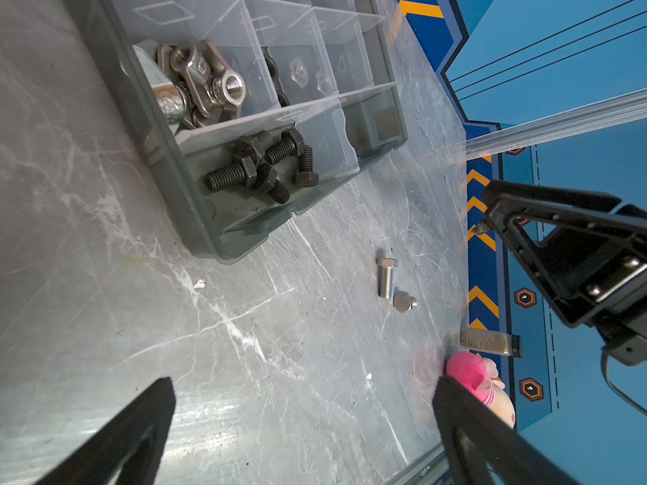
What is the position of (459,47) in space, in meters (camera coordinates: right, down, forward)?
(0.275, -0.372, 0.567)

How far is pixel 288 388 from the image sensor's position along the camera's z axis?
0.797 feet

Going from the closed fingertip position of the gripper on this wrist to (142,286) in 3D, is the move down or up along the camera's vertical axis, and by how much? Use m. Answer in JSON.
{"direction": "up", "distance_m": 0.024}

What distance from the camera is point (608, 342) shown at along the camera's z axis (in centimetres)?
17.9

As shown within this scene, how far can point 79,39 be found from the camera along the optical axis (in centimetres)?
13.9

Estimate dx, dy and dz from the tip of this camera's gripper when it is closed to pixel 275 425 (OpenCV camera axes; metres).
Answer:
(-0.034, 0.095, 0.135)

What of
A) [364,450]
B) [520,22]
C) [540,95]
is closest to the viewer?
[364,450]

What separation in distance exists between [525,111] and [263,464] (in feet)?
2.91

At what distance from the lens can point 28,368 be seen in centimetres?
12.0

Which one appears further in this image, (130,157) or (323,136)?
(323,136)

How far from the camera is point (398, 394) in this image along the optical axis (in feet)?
1.31

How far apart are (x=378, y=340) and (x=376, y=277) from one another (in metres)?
0.08

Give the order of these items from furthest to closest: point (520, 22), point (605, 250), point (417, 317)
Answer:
point (520, 22) → point (417, 317) → point (605, 250)

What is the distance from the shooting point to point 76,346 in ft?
0.44

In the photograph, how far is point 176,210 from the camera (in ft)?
0.52

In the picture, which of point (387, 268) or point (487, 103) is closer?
point (387, 268)

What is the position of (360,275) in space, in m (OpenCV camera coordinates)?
(0.045, 0.038, 0.342)

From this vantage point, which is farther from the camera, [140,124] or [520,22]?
[520,22]

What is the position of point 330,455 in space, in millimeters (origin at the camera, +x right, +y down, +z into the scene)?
(6, 203, 281)

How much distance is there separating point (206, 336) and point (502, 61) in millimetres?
738

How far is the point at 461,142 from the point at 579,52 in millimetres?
259

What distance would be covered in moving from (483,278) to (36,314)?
0.86 meters

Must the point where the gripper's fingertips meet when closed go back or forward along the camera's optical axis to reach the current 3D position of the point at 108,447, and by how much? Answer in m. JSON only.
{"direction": "back", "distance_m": 0.032}

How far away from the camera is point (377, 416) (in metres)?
0.35

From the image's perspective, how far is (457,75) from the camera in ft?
2.08

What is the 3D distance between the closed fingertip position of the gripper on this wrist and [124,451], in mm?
52

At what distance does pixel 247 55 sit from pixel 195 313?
0.16 m
